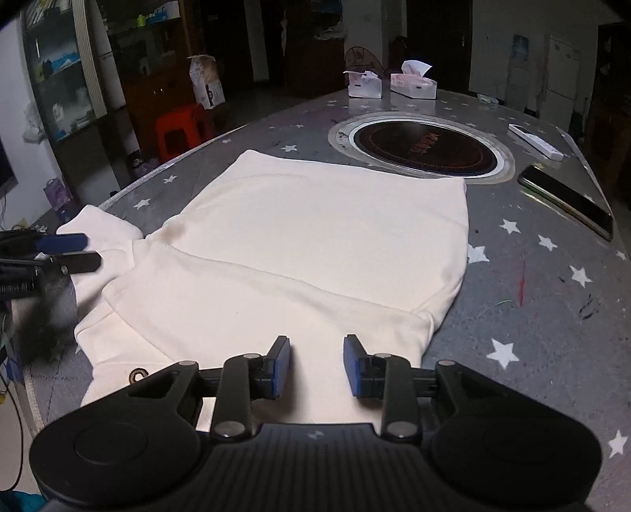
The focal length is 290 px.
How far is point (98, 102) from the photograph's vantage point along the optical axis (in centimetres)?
105.8

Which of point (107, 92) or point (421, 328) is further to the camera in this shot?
point (107, 92)

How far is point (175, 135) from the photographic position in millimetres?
1653

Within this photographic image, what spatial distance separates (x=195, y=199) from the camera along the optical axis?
298 mm

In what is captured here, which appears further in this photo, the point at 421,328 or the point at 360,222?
the point at 360,222

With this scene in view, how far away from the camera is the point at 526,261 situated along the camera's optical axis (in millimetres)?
215

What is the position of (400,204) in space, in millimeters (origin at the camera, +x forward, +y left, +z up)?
(269, -82, 66)

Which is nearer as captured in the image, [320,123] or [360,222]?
[360,222]

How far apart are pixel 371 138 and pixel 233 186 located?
0.815ft

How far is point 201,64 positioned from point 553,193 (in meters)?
2.251

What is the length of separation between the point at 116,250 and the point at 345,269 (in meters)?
0.232

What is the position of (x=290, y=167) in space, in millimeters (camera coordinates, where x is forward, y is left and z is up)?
(337, 30, 126)

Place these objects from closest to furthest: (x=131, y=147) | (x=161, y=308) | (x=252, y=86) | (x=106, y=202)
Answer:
(x=161, y=308) → (x=106, y=202) → (x=131, y=147) → (x=252, y=86)

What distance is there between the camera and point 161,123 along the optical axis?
158.5 cm

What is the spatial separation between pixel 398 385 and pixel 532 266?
0.221 meters

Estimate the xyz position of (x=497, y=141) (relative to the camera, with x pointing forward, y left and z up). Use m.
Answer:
(0.435, -0.344, 0.249)

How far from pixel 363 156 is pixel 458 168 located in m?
0.134

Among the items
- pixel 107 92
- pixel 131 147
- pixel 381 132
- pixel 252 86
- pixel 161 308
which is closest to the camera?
pixel 161 308

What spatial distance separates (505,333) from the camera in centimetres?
16.9

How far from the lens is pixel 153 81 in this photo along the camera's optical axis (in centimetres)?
154.5

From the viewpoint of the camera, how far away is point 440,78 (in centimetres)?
347.6

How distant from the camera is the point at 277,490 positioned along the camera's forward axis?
3.9 cm

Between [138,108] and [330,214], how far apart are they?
6.813 feet
